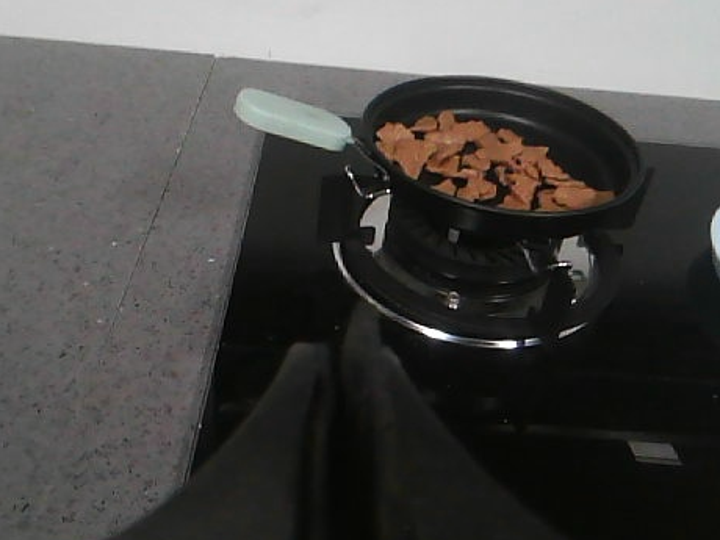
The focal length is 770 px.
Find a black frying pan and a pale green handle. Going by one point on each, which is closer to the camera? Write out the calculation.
Black frying pan: at (504, 155), depth ≈ 46.6 cm
Pale green handle: at (293, 119), depth ≈ 39.3 cm
Depths: 39.3 < 46.6
Closer to the camera: pale green handle
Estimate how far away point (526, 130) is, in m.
0.508
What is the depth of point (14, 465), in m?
0.354
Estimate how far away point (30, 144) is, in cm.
56.8
